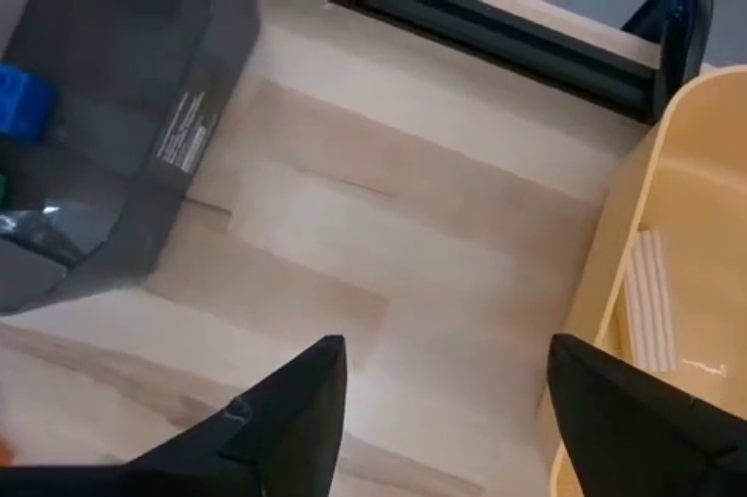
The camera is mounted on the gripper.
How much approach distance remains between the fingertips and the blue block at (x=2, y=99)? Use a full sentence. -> In the pointing direction, the distance still to close between the jaws and the blue block at (x=2, y=99) is 16.9 cm.
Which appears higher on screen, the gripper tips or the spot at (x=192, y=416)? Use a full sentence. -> In the camera image, the gripper tips appear higher than the spot at (x=192, y=416).
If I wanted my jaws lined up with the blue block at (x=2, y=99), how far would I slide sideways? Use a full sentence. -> The off-center distance of the blue block at (x=2, y=99) from the gripper centerline is 21.7 cm left.
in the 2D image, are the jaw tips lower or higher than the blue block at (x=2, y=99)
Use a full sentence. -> The jaw tips are lower in the 2D image.
